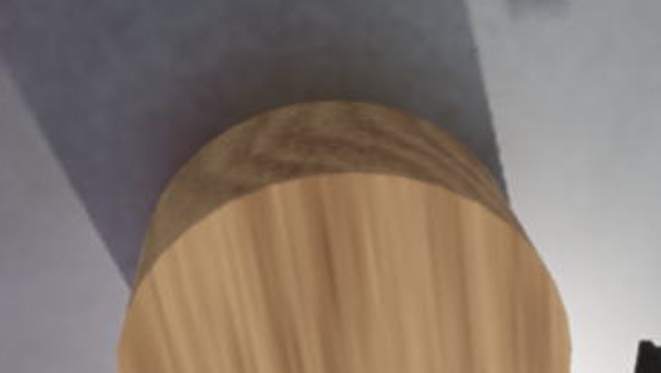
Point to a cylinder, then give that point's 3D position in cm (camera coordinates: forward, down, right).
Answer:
(339,328), at (10.6, 1.7, 0.1)

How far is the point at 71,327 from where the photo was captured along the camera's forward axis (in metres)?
0.131

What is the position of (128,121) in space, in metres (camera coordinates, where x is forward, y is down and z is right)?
(0.119, -0.009, -0.027)

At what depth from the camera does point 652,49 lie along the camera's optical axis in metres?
0.120

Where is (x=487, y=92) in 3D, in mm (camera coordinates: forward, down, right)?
(121, -12, 21)

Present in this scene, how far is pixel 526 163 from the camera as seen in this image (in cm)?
12.6

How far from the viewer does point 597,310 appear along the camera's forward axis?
5.37 inches

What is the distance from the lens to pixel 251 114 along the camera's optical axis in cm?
12.0

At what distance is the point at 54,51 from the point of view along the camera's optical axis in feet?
0.375

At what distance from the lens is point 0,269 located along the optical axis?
0.126 metres

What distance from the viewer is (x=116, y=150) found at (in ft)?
0.395
